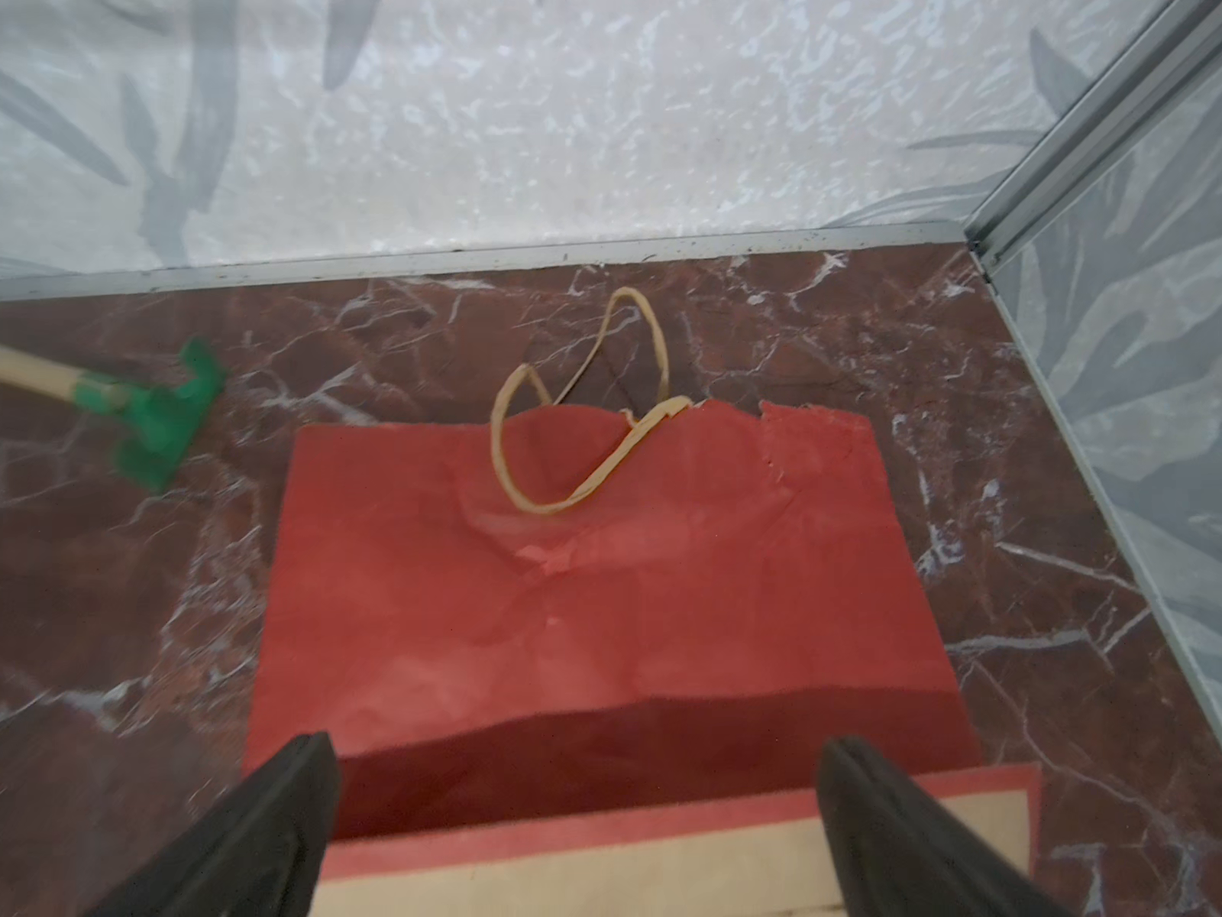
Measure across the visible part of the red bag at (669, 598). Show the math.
Real size ≈ 31.5 cm
Edge pixels: (261, 639), (917, 574)
Size in the image = √((917 - 261)² + (639 - 574)²) = 659 px
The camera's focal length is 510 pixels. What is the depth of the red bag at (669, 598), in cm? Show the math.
Depth = focal length · real size / size in the image = 510 · 31.5 / 659 = 24.4 cm
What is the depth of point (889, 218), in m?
0.406
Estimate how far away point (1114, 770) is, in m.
0.260
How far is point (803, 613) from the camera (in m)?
0.254
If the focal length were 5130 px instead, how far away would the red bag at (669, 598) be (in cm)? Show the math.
Depth = focal length · real size / size in the image = 5130 · 31.5 / 659 = 245.2 cm
